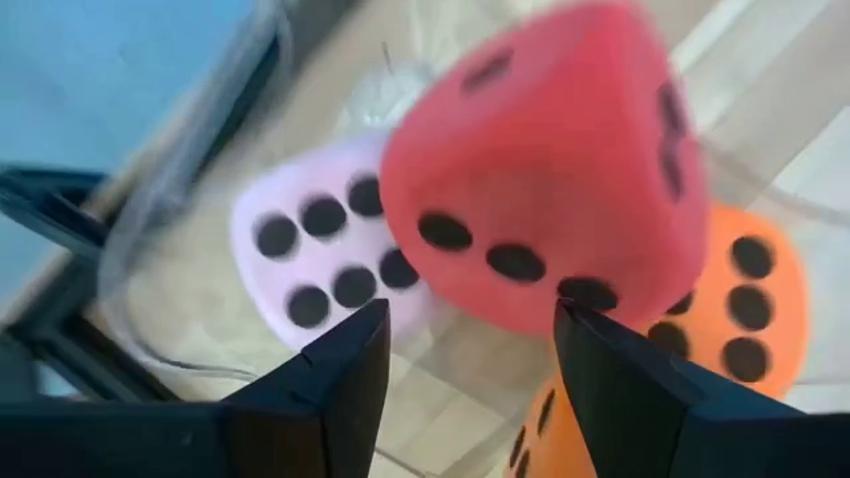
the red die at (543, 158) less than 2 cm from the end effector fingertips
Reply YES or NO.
NO.

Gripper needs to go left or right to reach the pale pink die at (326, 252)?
Left.

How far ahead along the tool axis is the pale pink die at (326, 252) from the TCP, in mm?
61 mm.

